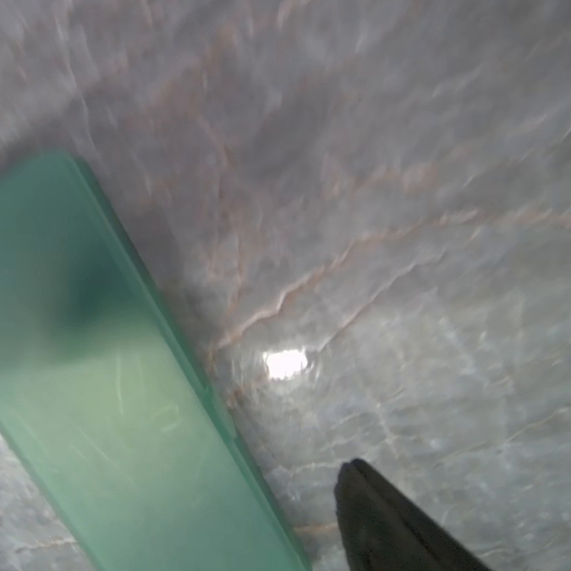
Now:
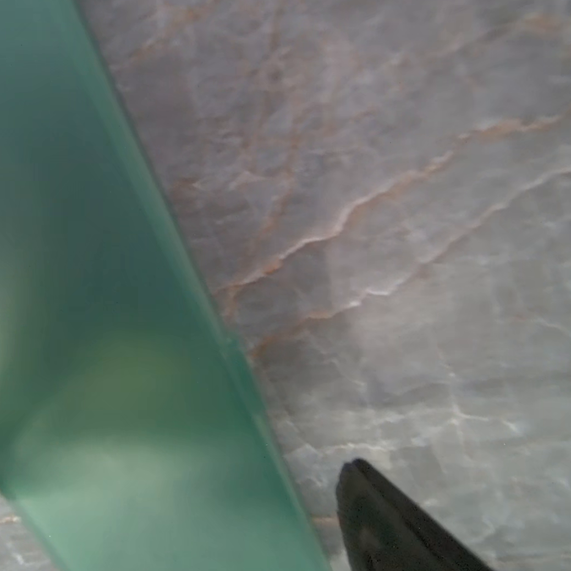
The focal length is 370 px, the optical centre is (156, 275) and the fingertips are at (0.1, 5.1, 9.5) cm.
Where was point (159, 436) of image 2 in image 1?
[166, 464]
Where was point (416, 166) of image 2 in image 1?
[324, 264]
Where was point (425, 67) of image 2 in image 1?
[319, 205]
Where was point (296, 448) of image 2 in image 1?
[272, 469]
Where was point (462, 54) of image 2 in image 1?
[341, 196]
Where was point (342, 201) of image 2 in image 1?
[278, 288]
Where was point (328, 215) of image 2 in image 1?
[270, 298]
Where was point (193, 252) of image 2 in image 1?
[180, 328]
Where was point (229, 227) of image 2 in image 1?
[204, 310]
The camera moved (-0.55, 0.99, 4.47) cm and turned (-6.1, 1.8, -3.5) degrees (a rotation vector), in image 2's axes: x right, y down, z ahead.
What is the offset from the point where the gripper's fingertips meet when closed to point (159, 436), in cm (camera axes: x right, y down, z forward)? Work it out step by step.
Same point in image 1: (166, 464)
Lens distortion: small, but non-square pixels can throw off triangulation
Estimated depth ≈ 10.9 cm
Right of the camera ≈ 0.1 cm
Down from the camera ≈ 4.4 cm
Offset = (right, down, depth) - fingertips = (0.1, 4.4, 10.9) - (0.1, 5.1, 9.5) = (0.0, -0.7, 1.4) cm
Between the fingers? no
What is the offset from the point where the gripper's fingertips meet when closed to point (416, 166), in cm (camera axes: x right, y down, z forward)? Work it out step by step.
Same point in image 1: (324, 264)
Lens distortion: small
Corrected for the turn = (324, 264) rotated by (6.1, -1.8, 3.5) degrees = (313, 235)
Disparity in x = 313 - 416 = -103 px
Pixels from centre = 313 - 156 = 157 px
Depth = (focal length * move right - pixels from centre * move ahead) / disparity = (370 * (-0.55) - 157 * 4.47) / (-103) = (-203.5 - 701.79) / (-103) = -905.29 / (-103) = 8.8 cm
Right of the camera ≈ 6.2 cm
Down from the camera ≈ -2.4 cm
Offset = (right, down, depth) - fingertips = (6.2, -2.4, 8.8) - (0.1, 5.1, 9.5) = (6.1, -7.5, -0.7) cm
Between the fingers? no
